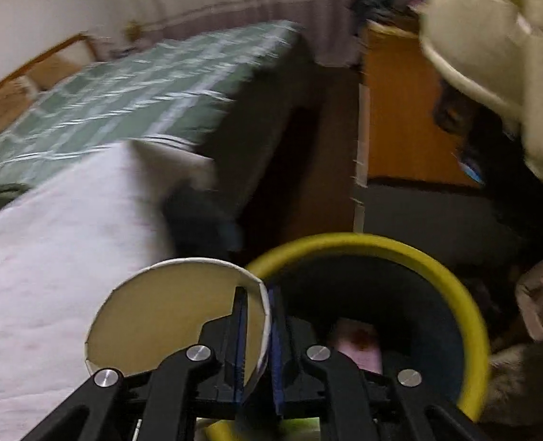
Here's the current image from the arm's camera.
> Distance of the point at (x=446, y=33) from the lens?
about 23.7 centimeters
> Distance of the point at (x=73, y=275) from the lens?
about 23.3 centimeters
> Out of the point at (x=119, y=172) and the point at (x=272, y=236), which is closer in?
the point at (x=119, y=172)
> I'd like to know how much farther the point at (x=127, y=19) is than the point at (x=363, y=338) from where the camera is.
about 220.0 centimeters
> what is distance of the point at (x=182, y=221) to the camera
about 48.8 centimeters
